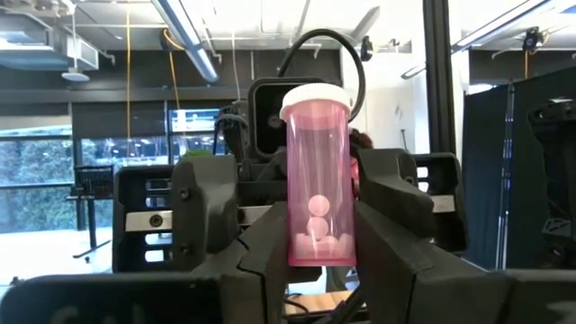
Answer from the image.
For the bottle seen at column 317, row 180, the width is 2.1cm.
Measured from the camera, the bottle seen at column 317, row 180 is 9.8cm away.
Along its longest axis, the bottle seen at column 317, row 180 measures 6.2cm.
